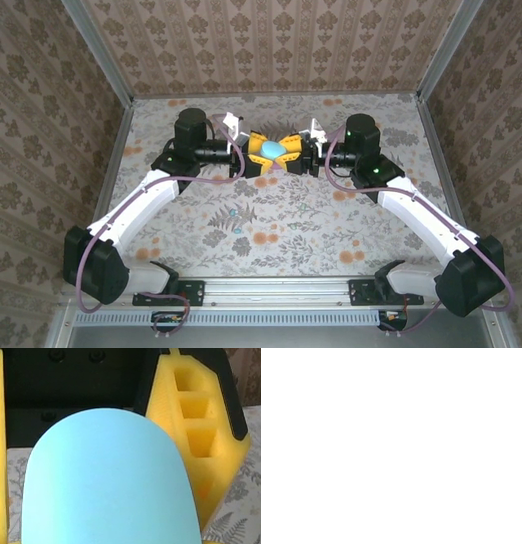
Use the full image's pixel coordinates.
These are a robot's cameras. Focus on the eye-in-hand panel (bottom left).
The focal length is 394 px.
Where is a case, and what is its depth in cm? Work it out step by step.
Pixel: (112, 529)
Opposite edges: (21, 533), (200, 533)
Size in the image = 200 - 21 = 179 px
True size: about 3.9 cm
Distance from the camera = focal length * true size / size in the image = 394 * 3.9 / 179 = 8.6 cm
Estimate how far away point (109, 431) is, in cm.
9.9
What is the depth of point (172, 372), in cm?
13.1
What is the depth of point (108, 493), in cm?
8.8
